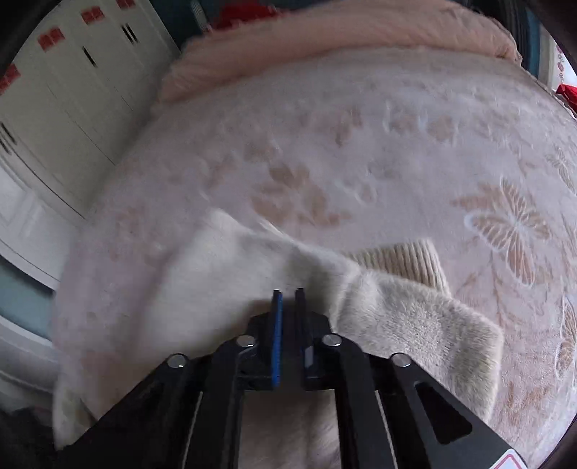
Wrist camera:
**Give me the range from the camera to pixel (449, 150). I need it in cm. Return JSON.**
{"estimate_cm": 23.2}

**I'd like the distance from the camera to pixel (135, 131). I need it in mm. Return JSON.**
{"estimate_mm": 1207}

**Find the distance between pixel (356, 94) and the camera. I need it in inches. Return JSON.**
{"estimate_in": 14.8}

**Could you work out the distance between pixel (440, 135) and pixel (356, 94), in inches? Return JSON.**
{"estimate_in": 8.3}

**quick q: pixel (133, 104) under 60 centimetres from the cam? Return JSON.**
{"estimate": false}

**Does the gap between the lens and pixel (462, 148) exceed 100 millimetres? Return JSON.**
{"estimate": true}

